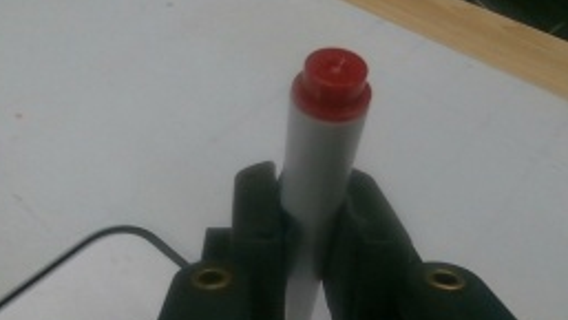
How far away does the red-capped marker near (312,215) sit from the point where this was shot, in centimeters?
About 8.6 cm.
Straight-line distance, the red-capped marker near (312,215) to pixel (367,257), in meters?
About 0.014 m.
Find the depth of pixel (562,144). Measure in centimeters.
About 24.3 cm.
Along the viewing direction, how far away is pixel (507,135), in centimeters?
About 24.4 cm.
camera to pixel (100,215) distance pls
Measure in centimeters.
About 19.3 cm.
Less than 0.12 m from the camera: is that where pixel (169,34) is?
Nope.
